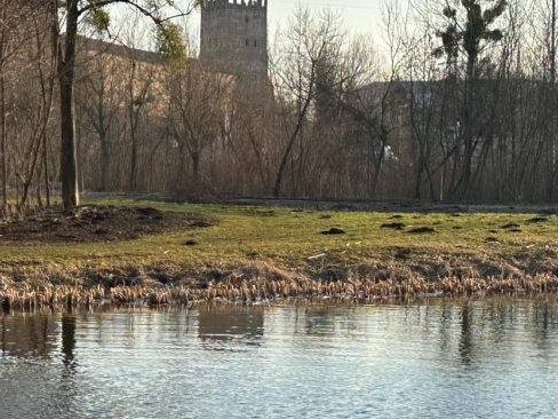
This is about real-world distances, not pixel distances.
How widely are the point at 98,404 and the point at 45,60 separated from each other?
2425cm

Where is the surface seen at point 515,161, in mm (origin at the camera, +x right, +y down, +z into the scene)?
(10791, -2122, 60044)

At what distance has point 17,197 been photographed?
42.3 metres

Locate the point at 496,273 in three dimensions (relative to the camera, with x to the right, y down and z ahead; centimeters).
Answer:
(547, 162, 3267)

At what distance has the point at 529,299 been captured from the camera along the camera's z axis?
3001cm

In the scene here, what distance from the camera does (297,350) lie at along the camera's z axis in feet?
69.5

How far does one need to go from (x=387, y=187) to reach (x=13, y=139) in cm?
2130

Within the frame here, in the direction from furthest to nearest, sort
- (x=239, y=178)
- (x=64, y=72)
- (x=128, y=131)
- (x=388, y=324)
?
(x=128, y=131) > (x=239, y=178) > (x=64, y=72) > (x=388, y=324)

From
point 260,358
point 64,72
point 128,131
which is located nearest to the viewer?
point 260,358

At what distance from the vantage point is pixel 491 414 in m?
16.1

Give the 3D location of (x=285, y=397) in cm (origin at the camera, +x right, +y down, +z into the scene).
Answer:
(9, 251, 1698)

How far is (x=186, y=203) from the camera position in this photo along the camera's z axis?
50800mm

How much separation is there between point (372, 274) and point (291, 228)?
7.09 meters

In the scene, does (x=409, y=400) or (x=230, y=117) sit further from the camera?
(x=230, y=117)

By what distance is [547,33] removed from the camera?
61971 millimetres

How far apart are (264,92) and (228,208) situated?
981 inches

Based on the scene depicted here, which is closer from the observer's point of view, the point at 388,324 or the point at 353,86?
the point at 388,324

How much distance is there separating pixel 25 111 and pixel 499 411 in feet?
101

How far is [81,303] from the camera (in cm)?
2651

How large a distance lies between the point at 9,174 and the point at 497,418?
33808 mm

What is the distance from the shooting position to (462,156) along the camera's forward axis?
204 feet

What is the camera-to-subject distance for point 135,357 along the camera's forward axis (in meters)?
20.0

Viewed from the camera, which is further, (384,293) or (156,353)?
(384,293)
